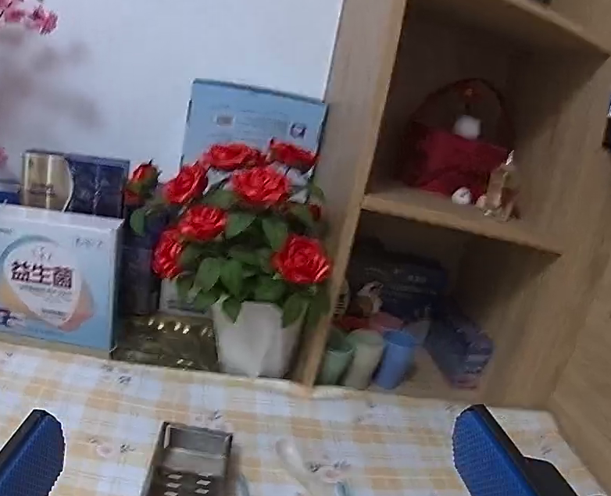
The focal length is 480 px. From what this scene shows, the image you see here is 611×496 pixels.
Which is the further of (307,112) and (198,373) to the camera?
(307,112)

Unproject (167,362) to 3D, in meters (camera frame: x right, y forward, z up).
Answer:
(-0.253, 0.847, -0.212)

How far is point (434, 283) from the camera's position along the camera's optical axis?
3.612ft

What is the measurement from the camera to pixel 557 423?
865 mm

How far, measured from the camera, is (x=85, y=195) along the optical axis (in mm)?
840

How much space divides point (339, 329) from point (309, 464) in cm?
34.5

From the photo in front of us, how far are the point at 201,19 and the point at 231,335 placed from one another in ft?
2.155

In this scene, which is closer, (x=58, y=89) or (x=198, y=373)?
(x=198, y=373)

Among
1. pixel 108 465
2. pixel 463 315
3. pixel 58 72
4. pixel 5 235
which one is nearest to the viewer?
pixel 108 465

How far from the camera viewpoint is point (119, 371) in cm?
73.6

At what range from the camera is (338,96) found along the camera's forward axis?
871 mm

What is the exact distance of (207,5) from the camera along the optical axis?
921 mm

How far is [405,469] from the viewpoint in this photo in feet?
2.204

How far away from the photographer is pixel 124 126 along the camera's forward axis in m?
0.975

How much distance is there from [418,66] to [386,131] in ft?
0.548

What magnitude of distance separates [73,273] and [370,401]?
22.49 inches

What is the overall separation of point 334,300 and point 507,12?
0.574 m

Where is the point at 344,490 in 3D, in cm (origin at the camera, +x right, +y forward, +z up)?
(5.9, 59.9, -33.0)

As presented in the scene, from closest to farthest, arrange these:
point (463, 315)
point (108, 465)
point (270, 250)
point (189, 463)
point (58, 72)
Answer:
1. point (108, 465)
2. point (189, 463)
3. point (270, 250)
4. point (58, 72)
5. point (463, 315)

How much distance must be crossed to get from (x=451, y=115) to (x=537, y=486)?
3.257 feet

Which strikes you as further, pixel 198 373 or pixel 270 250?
pixel 198 373

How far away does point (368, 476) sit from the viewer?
643 millimetres

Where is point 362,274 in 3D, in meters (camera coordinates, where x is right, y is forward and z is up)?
(0.119, 0.989, -0.054)
